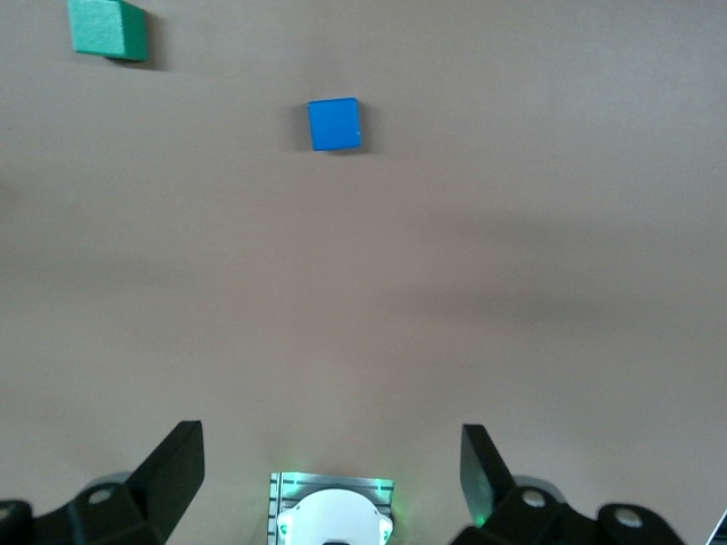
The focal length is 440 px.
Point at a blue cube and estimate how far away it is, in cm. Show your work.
Position in the image: (334, 124)
Edges: (310, 126), (362, 123)
Span in pixels = sqrt((362 - 310)**2 + (126 - 123)**2) = 52 px
Physical span ~ 5.4 cm
Distance from the camera = focal length * physical span / span in pixels = 440 * 5.4 / 52 = 45.7 cm
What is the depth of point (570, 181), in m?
0.53
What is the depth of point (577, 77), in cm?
48.7
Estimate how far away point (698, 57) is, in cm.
48.4
